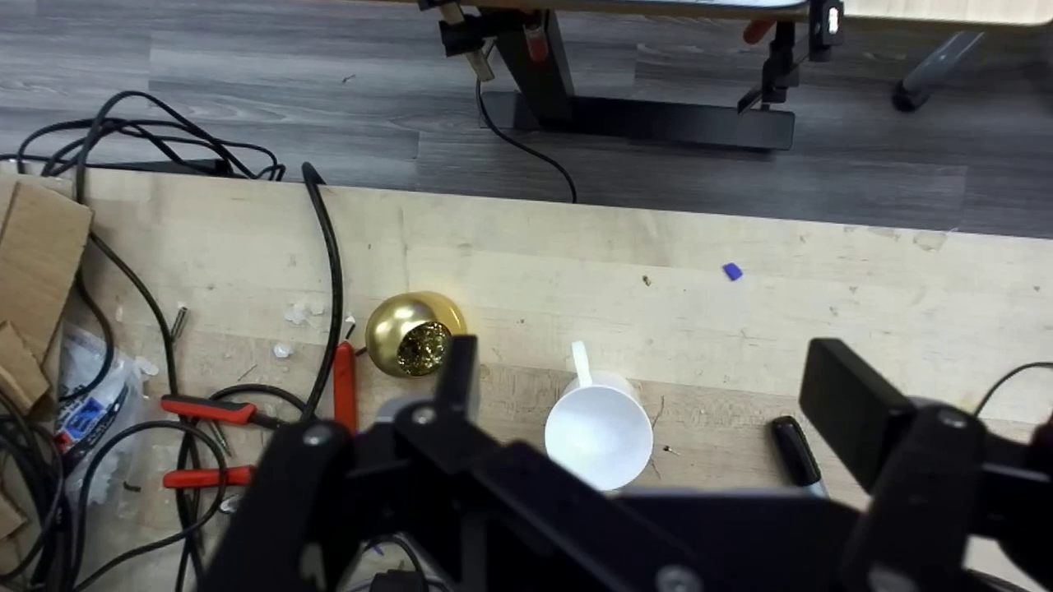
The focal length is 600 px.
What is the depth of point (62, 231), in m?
0.511
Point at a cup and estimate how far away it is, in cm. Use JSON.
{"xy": [597, 424], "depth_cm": 41.4}
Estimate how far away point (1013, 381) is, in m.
0.446
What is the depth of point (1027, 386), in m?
0.445
